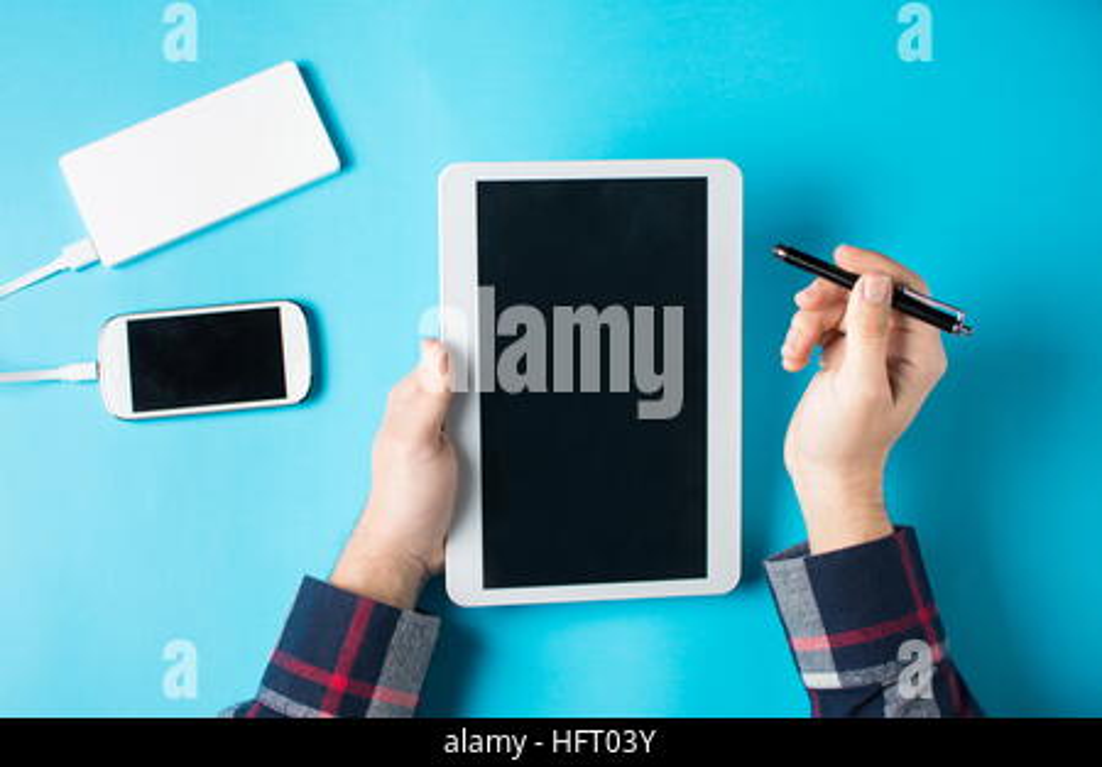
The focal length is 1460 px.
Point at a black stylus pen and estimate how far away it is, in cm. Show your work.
Pixel: (899, 295)
Edge pixels: (775, 248), (970, 327)
Apparent size = √((970 - 775)² + (327 - 248)²) = 210 px
True size ≈ 11.8 cm
Depth = focal length × true size / apparent size = 1460 × 11.8 / 210 = 82.0 cm
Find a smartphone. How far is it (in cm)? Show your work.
Pixel: (204, 361)
Edge pixels: (101, 371), (309, 349)
Apparent size = √((309 - 101)² + (371 - 349)²) = 209 px
True size ≈ 12.3 cm
Depth = focal length × true size / apparent size = 1460 × 12.3 / 209 = 85.9 cm
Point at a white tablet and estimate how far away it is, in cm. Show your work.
Pixel: (593, 376)
Edge pixels: (593, 165), (593, 596)
Apparent size = 596 - 165 = 431 px
True size ≈ 24.9 cm
Depth = focal length × true size / apparent size = 1460 × 24.9 / 431 = 84.3 cm
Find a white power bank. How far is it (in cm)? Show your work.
Pixel: (199, 162)
Edge pixels: (82, 214), (317, 113)
Apparent size = √((317 - 82)² + (214 - 113)²) = 256 px
True size ≈ 15.0 cm
Depth = focal length × true size / apparent size = 1460 × 15.0 / 256 = 85.5 cm
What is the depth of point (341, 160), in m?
0.86
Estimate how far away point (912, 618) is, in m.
0.81
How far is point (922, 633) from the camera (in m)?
0.81
